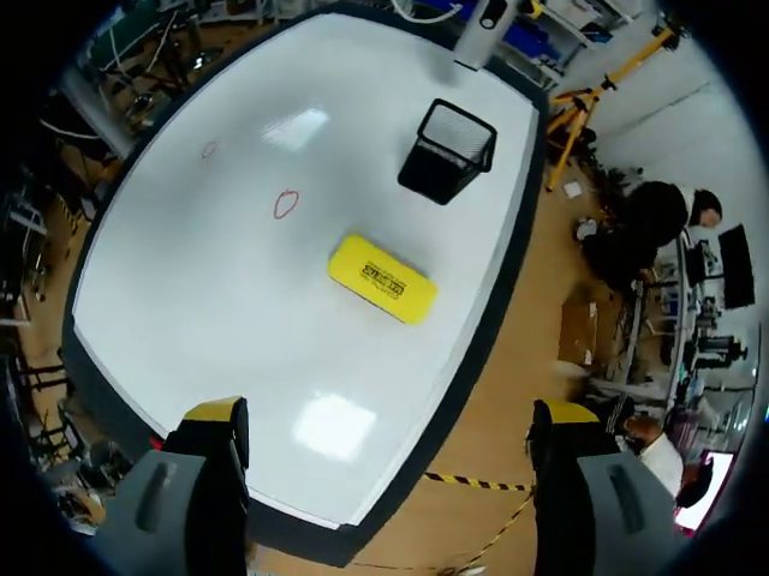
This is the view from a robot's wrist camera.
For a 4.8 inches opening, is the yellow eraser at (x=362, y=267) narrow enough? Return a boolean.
True
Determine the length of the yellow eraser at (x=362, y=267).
4.3 inches
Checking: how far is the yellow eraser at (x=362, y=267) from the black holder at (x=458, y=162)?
5.5 inches
